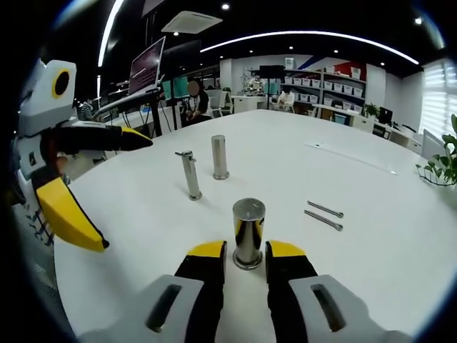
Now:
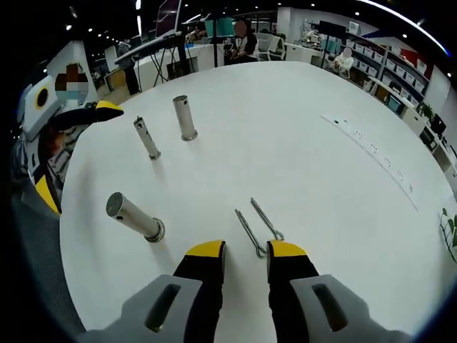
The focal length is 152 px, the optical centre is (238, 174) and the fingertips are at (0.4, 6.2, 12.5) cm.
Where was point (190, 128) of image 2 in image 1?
[224, 167]
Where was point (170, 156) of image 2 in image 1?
[213, 194]
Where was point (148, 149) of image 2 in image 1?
[191, 189]
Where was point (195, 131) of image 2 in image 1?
[225, 170]
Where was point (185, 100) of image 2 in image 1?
[221, 138]
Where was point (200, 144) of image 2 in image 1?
[236, 181]
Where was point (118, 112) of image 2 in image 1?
[146, 142]
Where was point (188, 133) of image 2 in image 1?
[223, 171]
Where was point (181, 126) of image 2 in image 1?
[215, 164]
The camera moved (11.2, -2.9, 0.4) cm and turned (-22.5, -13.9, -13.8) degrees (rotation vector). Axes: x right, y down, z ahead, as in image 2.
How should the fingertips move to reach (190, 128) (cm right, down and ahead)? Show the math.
In image 1: (224, 167)
Lens distortion: small
Corrected for the turn = (224, 167) rotated by (22.5, 13.9, 13.8) degrees = (272, 104)
Shift in x = 272 - 190 = 82 px
Pixels from centre = 272 - 238 = 34 px
Depth = (focal length · move right - pixels from centre · move ahead) / shift = (152 · 11.2 - 34 · 0.4) / 82 = (1702.4 - 13.6) / 82 = 1688.8 / 82 = 20.6 cm
Right of the camera ≈ -7.0 cm
Down from the camera ≈ -6.7 cm
Offset = (right, down, depth) - fingertips = (-7.0, -6.7, 20.6) - (0.4, 6.2, 12.5) = (-7.4, -12.9, 8.1) cm
Between the fingers? no
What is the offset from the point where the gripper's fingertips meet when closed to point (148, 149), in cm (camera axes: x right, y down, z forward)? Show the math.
In image 1: (191, 189)
Lens distortion: too large to triangulate
Depth by eye ≈ 17.5 cm
Right of the camera ≈ -11.9 cm
Down from the camera ≈ -3.4 cm
Offset = (right, down, depth) - fingertips = (-11.9, -3.4, 17.5) - (0.4, 6.2, 12.5) = (-12.3, -9.6, 5.0) cm
Between the fingers? no
